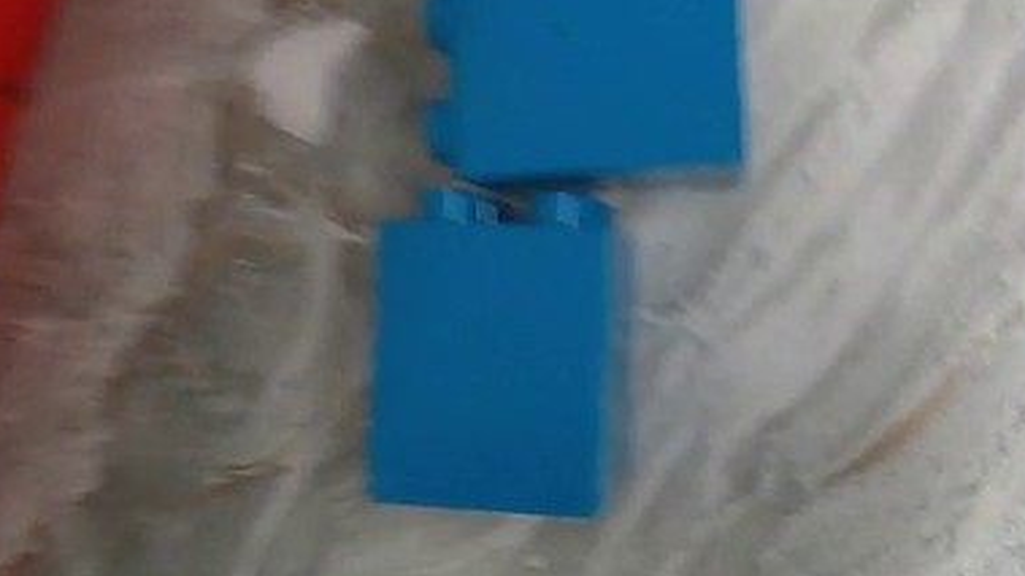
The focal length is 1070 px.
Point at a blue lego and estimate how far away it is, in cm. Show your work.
Position in the image: (596, 47)
Edges: (450, 67), (738, 45)
Size in the image = √((738 − 450)² + (67 − 45)²) = 289 px
Actual size ≈ 3.8 cm
Depth = focal length × actual size ÷ size in the image = 1070 × 3.8 ÷ 289 = 14.1 cm
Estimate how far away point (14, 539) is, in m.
0.18
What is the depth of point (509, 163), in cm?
14.1
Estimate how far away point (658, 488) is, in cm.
16.9
